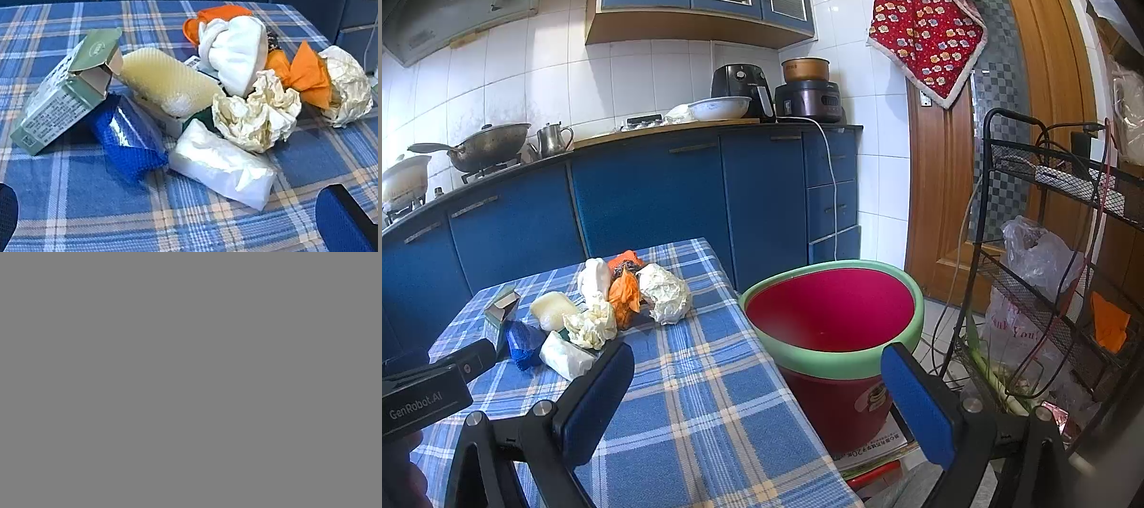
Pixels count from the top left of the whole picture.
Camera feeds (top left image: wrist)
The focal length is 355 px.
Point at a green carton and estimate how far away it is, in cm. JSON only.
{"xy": [63, 102], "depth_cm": 21.8}
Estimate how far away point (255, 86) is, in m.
0.269
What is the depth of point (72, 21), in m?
0.446
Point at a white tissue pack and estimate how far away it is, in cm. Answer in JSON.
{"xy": [221, 165], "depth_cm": 21.8}
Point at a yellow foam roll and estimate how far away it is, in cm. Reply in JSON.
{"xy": [173, 81], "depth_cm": 26.4}
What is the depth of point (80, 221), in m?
0.204
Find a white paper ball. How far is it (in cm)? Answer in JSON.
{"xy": [348, 87], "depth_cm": 26.1}
